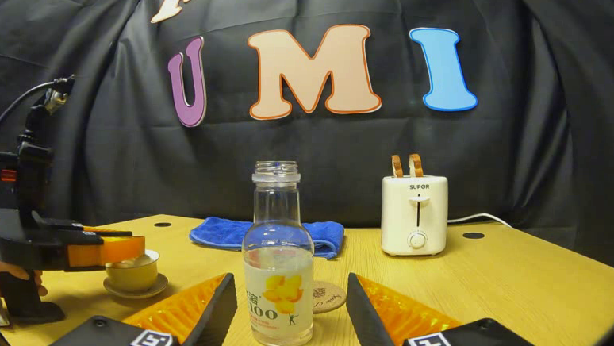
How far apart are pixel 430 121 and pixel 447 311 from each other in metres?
0.534

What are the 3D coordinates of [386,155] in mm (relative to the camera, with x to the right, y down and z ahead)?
(210, -53, 636)

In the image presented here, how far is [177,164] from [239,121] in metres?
0.304

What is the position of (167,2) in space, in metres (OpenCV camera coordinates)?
(-0.709, -0.993, 0.846)

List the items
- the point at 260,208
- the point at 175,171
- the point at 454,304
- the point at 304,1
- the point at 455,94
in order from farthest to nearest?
the point at 175,171
the point at 304,1
the point at 455,94
the point at 454,304
the point at 260,208

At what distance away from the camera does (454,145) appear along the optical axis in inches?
23.06

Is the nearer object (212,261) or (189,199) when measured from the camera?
(212,261)

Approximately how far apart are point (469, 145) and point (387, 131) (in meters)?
0.237

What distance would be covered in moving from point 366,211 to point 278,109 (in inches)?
15.93

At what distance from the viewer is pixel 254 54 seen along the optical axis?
70.7cm

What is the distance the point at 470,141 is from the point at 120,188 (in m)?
1.290

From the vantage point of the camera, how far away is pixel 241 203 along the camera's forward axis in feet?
2.498

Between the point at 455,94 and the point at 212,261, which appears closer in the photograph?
the point at 212,261

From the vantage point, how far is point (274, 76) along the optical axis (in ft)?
2.263

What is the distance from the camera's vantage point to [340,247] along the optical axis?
514mm

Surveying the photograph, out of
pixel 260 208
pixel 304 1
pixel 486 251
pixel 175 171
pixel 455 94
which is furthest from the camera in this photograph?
pixel 175 171

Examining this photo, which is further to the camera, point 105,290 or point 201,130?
point 201,130

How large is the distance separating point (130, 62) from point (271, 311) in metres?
1.230

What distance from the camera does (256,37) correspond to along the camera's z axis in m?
0.697

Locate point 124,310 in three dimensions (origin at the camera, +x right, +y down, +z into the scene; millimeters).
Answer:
(-222, 194, 199)

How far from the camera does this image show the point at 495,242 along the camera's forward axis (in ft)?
1.372

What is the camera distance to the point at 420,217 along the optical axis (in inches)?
16.02

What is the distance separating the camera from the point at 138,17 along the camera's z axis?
0.851 meters
